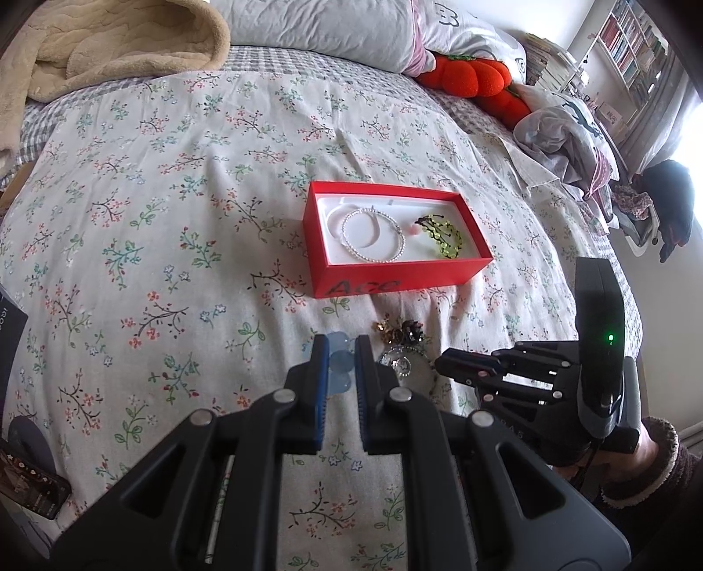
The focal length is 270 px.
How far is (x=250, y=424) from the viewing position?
63 mm

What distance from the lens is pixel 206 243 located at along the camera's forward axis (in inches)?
9.12

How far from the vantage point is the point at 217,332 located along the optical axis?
19.8 centimetres

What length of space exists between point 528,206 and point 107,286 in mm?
712

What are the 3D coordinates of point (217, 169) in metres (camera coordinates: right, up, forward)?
(-0.141, 0.123, 0.273)

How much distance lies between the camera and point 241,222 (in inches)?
9.65

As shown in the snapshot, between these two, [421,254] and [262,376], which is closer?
[262,376]

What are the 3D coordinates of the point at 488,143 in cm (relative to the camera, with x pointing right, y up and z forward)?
(36.7, 32.8, 53.5)

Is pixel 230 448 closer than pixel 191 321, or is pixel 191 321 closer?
pixel 230 448

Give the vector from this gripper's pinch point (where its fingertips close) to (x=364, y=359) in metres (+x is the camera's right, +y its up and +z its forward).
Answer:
(0.010, 0.003, -0.031)

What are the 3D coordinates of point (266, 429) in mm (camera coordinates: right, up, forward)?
(-20, -41, 62)

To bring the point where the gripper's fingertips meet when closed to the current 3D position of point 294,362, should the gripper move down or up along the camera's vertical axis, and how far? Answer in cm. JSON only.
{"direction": "down", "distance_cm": 3.5}

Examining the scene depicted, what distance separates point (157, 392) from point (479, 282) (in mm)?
352

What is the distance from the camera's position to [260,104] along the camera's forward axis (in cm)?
35.3

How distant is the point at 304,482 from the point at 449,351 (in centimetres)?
15.9

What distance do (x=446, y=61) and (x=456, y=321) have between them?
0.850m

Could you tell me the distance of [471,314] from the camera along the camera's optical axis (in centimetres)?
27.3

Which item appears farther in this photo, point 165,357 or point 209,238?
point 209,238

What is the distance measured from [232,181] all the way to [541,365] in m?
0.348

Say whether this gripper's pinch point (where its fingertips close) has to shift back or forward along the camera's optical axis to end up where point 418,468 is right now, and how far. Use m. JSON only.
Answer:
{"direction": "back", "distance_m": 0.082}

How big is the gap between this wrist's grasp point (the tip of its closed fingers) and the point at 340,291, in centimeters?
11.2

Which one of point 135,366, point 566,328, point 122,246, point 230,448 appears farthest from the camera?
point 566,328

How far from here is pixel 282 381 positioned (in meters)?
0.198

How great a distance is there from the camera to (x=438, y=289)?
0.281 meters

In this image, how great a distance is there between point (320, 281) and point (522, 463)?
188mm

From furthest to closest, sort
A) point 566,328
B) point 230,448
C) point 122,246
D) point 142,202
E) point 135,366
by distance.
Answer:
point 566,328 > point 142,202 > point 122,246 > point 135,366 > point 230,448

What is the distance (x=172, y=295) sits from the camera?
198 mm
